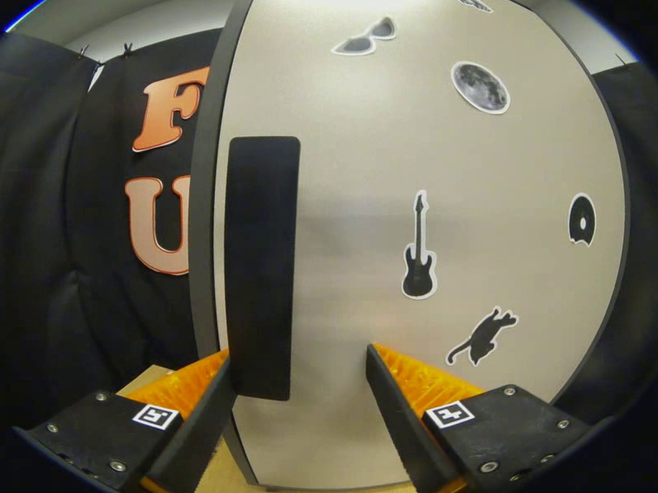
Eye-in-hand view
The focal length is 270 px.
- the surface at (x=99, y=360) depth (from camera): 20.4 in
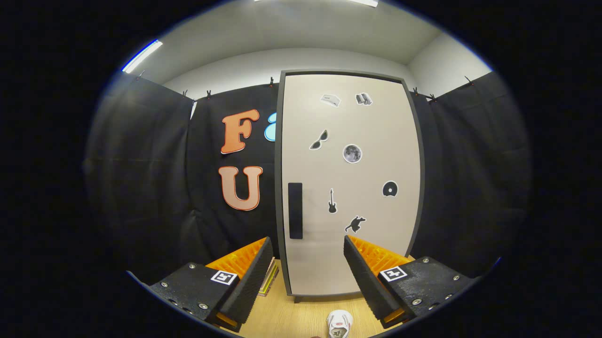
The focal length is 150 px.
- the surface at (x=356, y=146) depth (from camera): 12.6 in
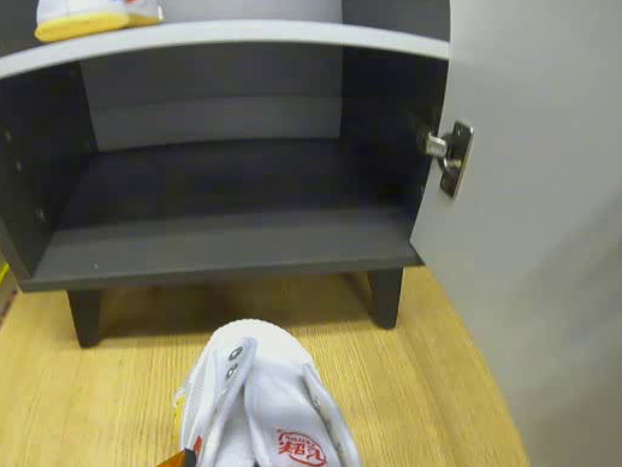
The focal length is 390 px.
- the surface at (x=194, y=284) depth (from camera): 16.7 in
